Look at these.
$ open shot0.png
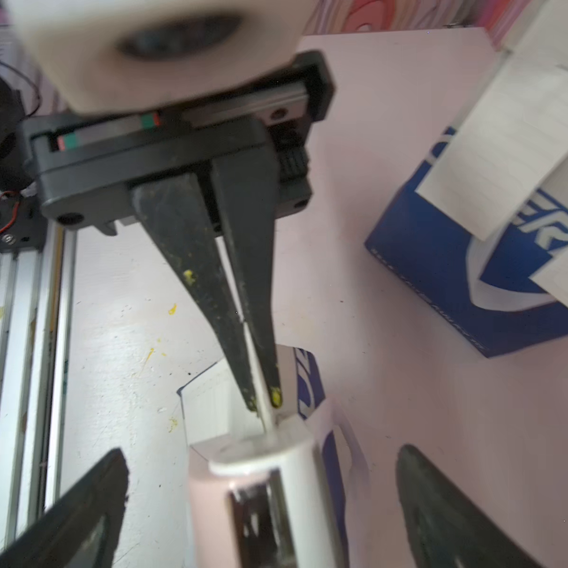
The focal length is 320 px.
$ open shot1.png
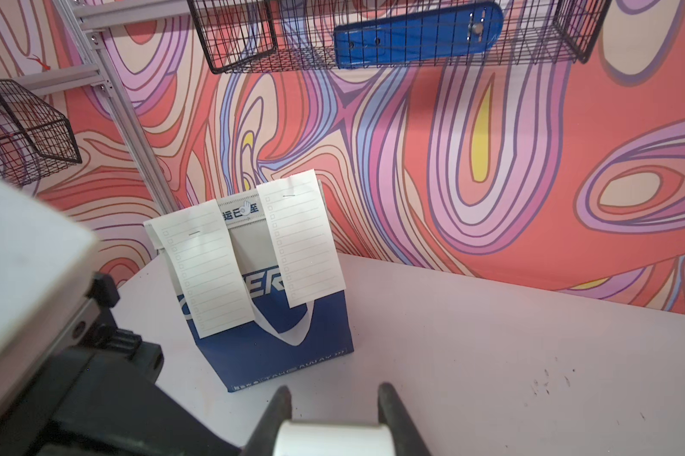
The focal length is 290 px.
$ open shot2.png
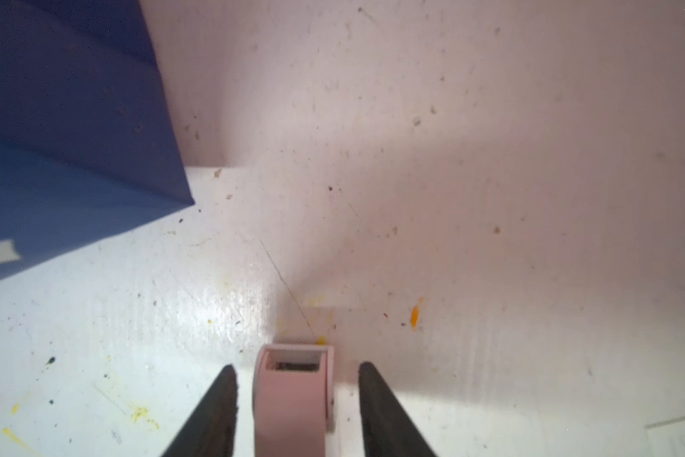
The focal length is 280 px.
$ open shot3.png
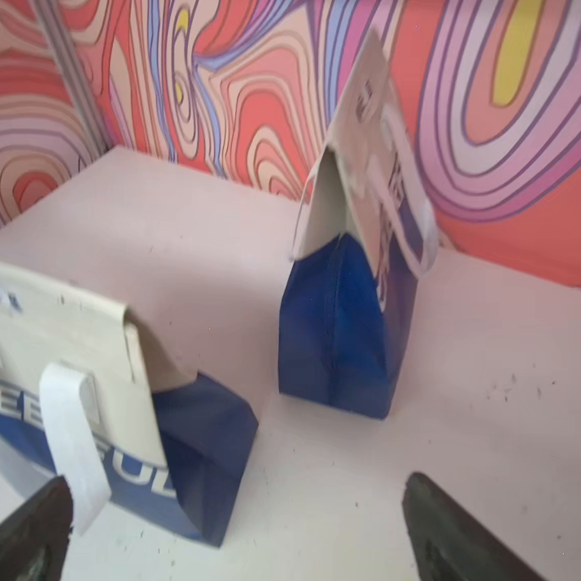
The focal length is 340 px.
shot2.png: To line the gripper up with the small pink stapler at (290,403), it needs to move 0.4 centimeters to the left.
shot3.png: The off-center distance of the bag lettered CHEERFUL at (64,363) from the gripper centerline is 9.2 centimeters to the left.
